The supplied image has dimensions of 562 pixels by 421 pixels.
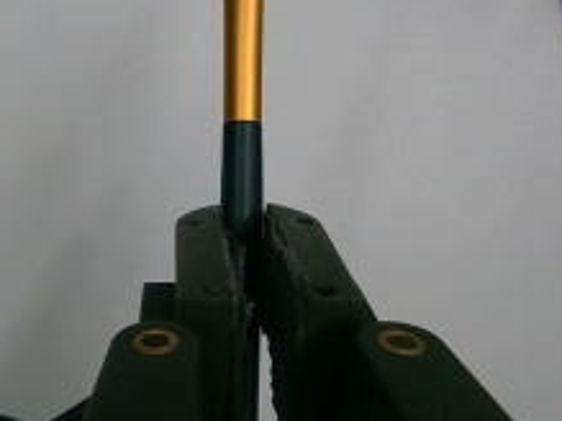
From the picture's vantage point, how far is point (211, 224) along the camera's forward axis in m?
0.093

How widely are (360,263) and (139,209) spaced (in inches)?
3.21

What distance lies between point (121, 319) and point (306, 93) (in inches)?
4.34

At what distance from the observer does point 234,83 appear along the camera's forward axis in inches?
3.63

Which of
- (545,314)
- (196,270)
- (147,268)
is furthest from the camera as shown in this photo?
(545,314)

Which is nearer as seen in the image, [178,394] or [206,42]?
[178,394]

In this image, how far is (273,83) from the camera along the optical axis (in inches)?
8.65

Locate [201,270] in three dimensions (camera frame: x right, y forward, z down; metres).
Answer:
(-0.012, 0.081, 0.009)

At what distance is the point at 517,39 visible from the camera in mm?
245

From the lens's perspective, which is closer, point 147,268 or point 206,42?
point 147,268

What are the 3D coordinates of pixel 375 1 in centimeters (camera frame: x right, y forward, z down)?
(3.8, 23.8, -8.6)

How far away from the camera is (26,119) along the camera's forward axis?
0.649 feet

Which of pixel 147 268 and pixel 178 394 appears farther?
pixel 147 268

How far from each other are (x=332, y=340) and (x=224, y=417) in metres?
0.018

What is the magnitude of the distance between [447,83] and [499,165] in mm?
38

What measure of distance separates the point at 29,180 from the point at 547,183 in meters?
0.194

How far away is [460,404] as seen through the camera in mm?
63

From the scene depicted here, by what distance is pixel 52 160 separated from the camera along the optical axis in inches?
7.70

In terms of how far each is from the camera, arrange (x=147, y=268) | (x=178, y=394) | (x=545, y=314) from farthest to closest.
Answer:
(x=545, y=314), (x=147, y=268), (x=178, y=394)

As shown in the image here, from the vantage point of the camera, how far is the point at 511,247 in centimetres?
21.8

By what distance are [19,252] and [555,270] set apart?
0.634 ft

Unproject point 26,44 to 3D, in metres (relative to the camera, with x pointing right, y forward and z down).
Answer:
(-0.099, 0.206, -0.065)

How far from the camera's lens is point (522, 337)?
0.687ft
